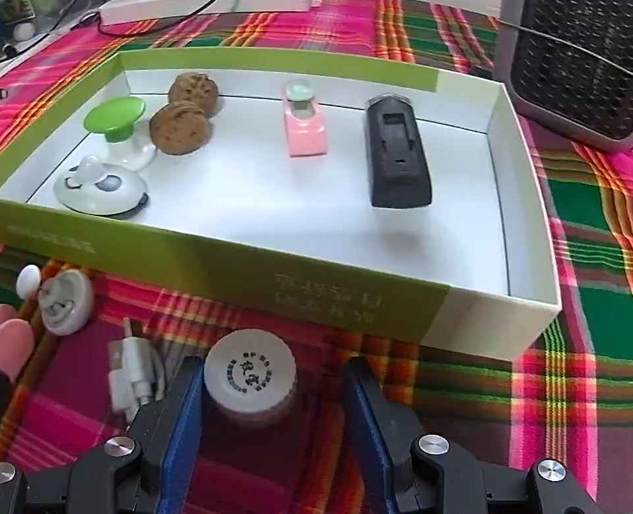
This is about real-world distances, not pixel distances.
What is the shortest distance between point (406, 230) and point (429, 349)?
5.4 centimetres

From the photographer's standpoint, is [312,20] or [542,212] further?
[312,20]

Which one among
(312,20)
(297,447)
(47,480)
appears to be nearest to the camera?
(47,480)

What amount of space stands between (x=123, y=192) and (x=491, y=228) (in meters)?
0.161

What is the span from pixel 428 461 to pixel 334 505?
0.143ft

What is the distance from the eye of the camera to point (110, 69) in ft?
0.709

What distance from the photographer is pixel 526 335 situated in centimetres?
11.7

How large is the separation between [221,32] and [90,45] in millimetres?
151

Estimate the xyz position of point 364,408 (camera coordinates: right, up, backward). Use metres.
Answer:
(0.012, -0.037, -0.094)

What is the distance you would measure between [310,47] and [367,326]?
0.254 m

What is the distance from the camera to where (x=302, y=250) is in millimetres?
160

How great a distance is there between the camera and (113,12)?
37.3cm

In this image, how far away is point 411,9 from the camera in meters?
0.398

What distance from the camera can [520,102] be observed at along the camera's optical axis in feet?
0.746

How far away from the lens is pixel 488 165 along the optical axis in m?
0.198

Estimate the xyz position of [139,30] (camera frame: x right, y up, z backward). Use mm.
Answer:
(-183, 246, -358)

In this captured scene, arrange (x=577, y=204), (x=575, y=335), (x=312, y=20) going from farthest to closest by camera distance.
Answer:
(x=312, y=20)
(x=577, y=204)
(x=575, y=335)

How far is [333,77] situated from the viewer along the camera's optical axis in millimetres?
214

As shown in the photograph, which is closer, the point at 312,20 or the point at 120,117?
the point at 120,117

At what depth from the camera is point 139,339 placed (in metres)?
0.117

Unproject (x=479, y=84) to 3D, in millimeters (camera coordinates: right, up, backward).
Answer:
(91, 93, -196)

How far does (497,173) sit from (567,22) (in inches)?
4.41

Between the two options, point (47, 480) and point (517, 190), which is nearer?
point (47, 480)
